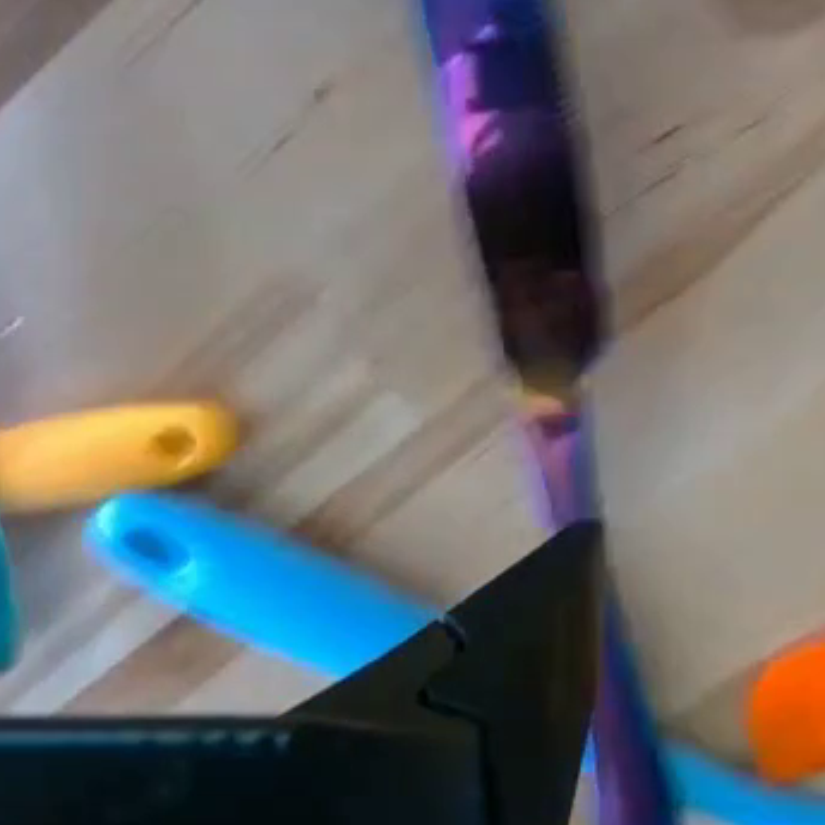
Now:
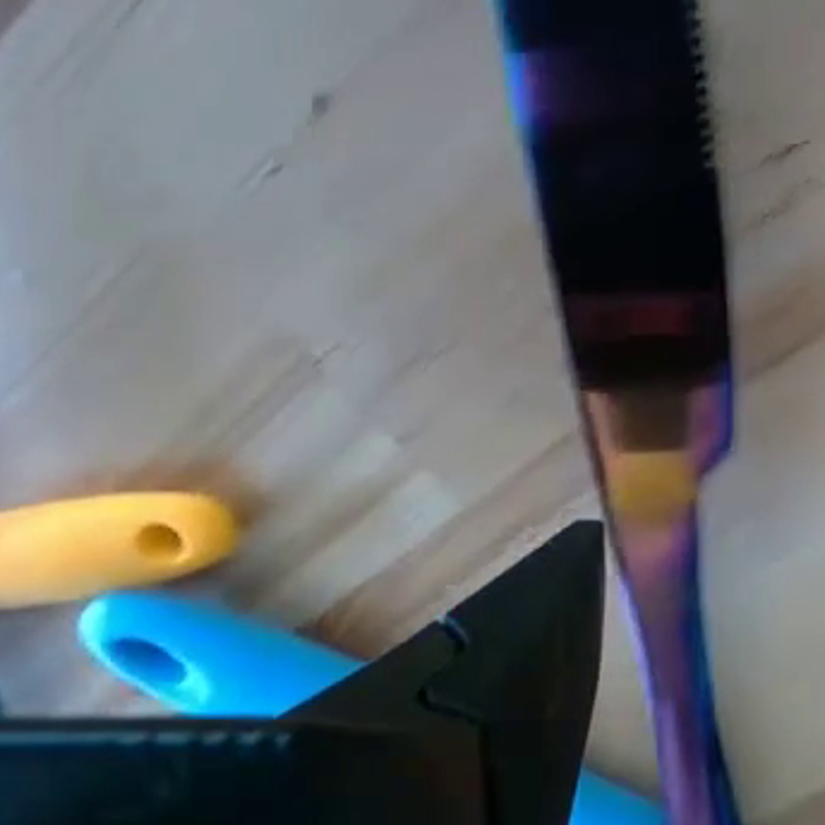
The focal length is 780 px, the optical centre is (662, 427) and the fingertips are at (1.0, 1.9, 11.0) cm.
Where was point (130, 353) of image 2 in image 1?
[156, 288]
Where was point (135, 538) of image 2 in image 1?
[152, 442]
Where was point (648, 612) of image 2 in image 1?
[559, 507]
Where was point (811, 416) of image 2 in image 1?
[695, 342]
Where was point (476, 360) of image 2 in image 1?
[430, 300]
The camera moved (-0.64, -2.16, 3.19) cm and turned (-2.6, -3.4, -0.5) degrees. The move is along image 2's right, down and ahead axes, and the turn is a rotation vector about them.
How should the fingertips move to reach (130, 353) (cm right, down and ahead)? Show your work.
Same point in image 1: (156, 288)
Lens distortion: small
With the camera's turn undone = (156, 288) rotated by (2.6, 3.4, 0.5) degrees = (217, 253)
Disparity in y = 253 - 353 = -100 px
Pixels from centre = 253 - 427 = -174 px
Depth = (focal length * move down - pixels from centre * move ahead) / disparity = (780 * (-2.16) - (-174) * 3.19) / (-100) = (-1684.8 - (-555.06)) / (-100) = -1129.74 / (-100) = 11.3 cm
Right of the camera = (x - centre x) * depth / focal length = (130 - 662) * 11.3 / 780 = -7.7 cm
Down from the camera = (y - centre y) * depth / focal length = (353 - 427) * 11.3 / 780 = -1.1 cm
From the fingertips = (right, down, depth) - fingertips = (-7.7, -1.1, 11.3) - (1.0, 1.9, 11.0) = (-8.7, -3.0, 0.3) cm
Would closing now pinch that exact spot? no
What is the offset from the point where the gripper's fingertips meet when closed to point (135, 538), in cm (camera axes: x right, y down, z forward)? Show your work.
Same point in image 1: (152, 442)
Lens distortion: small
With the camera's turn undone = (152, 442) rotated by (2.6, 3.4, 0.5) degrees = (216, 403)
Disparity in y = 403 - 538 = -135 px
Pixels from centre = 403 - 427 = -24 px
Depth = (focal length * move down - pixels from centre * move ahead) / disparity = (780 * (-2.16) - (-24) * 3.19) / (-135) = (-1684.8 - (-76.56)) / (-135) = -1608.24 / (-135) = 11.9 cm
Right of the camera = (x - centre x) * depth / focal length = (135 - 662) * 11.9 / 780 = -8.0 cm
Down from the camera = (y - centre y) * depth / focal length = (538 - 427) * 11.9 / 780 = 1.7 cm
From the fingertips = (right, down, depth) - fingertips = (-8.0, 1.7, 11.9) - (1.0, 1.9, 11.0) = (-9.0, -0.2, 0.9) cm
Would closing now pinch that exact spot? no
